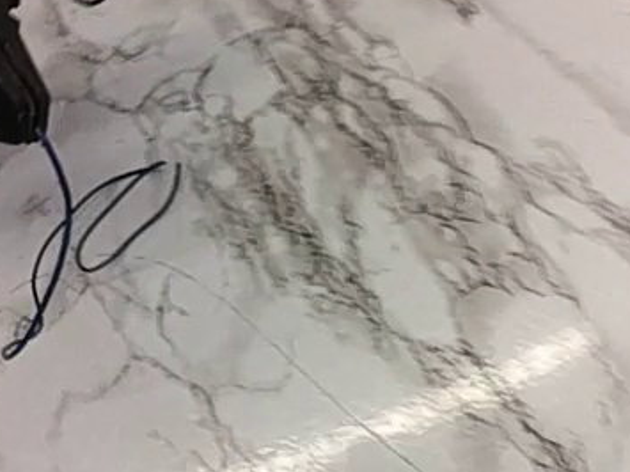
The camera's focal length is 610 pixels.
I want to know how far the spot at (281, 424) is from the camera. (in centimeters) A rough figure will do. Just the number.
23
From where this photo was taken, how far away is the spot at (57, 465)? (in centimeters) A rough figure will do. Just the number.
23
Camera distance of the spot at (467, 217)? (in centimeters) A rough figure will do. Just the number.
26
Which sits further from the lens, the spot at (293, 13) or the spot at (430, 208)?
spot at (293, 13)
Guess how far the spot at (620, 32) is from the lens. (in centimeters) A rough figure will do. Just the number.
29
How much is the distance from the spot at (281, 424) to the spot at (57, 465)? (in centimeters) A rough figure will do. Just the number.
10
